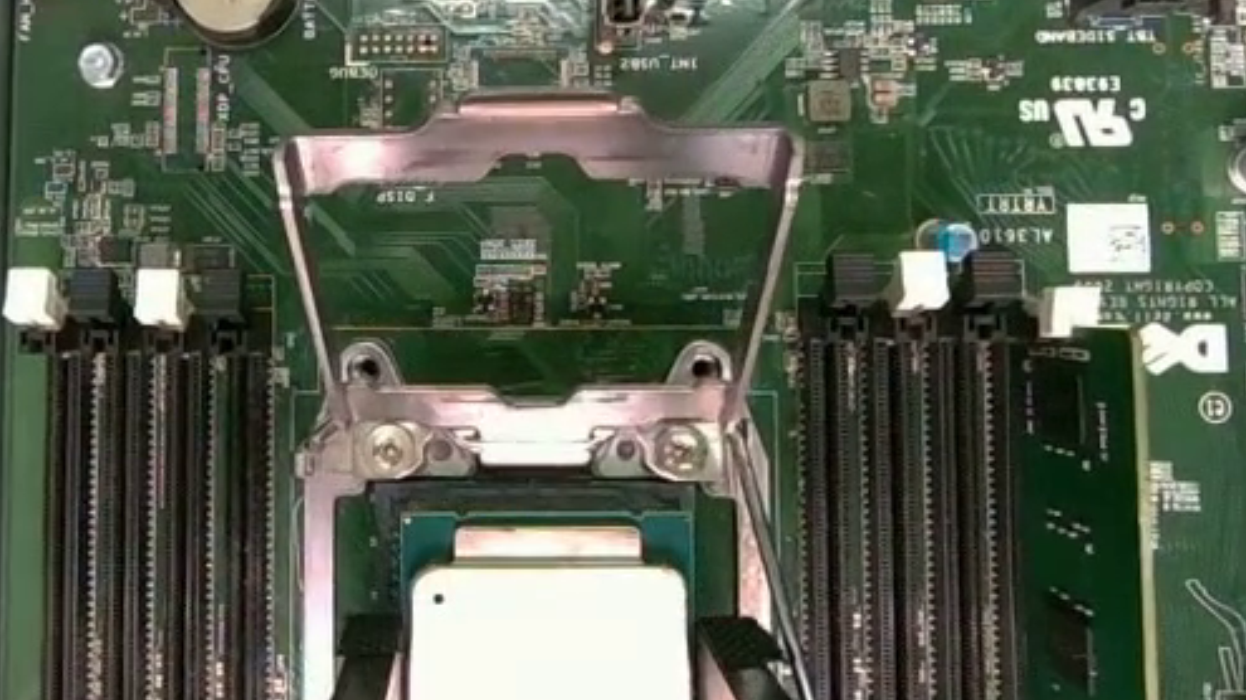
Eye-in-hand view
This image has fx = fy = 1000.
[request] Suppose the fingers open to 31 mm. Is the small white sticker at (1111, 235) too wide to slip between them? (yes/no)
[reply] No
[request] Which side of the image should the green motherboard at (1005, 26) move toward to become horizontally centred?
[reply] Left
[request] Could you work out how the green motherboard at (1005, 26) must move to reach the small white sticker at (1111, 235), in terms of the camera's left/right, up/down and forward/back?
[reply] Right: 16 mm, down: 35 mm and back: 3 mm
